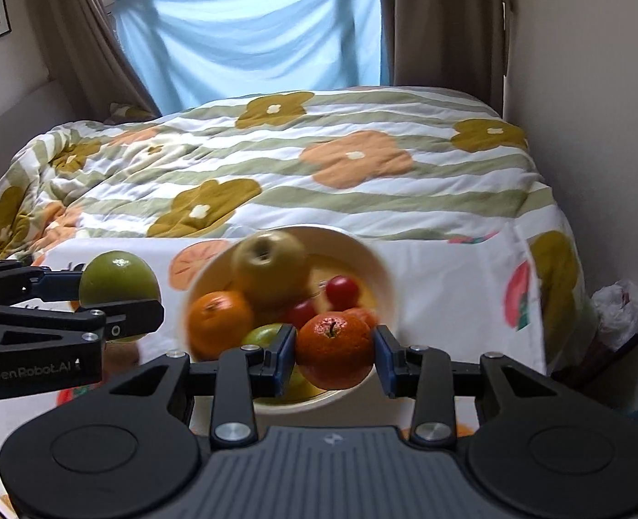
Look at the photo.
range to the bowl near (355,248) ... 330 millimetres.
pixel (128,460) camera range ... 45 millimetres.
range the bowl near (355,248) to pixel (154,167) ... 909 millimetres.
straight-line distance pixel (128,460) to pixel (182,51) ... 1774 millimetres.
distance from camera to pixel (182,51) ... 1334 millimetres.
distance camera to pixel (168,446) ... 50 millimetres.
